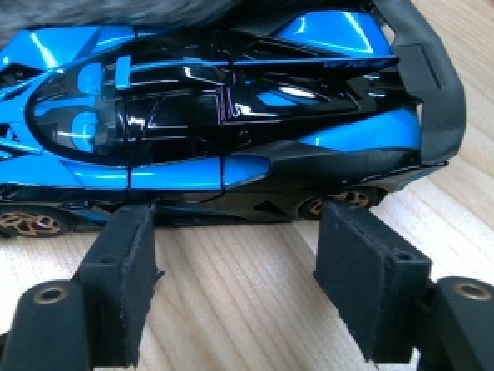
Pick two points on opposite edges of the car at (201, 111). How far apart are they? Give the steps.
True size ~ 5.4 cm
Opposite edges: (195, 28), (210, 222)
Apparent size = sqrt((210 - 195)**2 + (222 - 28)**2) = 195 px
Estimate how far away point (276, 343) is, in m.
0.100
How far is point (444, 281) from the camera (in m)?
0.062
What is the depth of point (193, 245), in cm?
11.3
